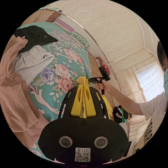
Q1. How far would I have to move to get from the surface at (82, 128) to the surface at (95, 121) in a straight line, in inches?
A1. about 0.7 inches

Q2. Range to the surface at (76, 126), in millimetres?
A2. about 43 millimetres

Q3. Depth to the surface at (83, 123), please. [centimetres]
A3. about 4.9 centimetres

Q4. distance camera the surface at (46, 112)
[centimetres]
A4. about 17.0 centimetres

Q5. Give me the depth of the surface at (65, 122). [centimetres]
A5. about 4.6 centimetres

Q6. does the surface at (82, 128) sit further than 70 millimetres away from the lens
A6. no

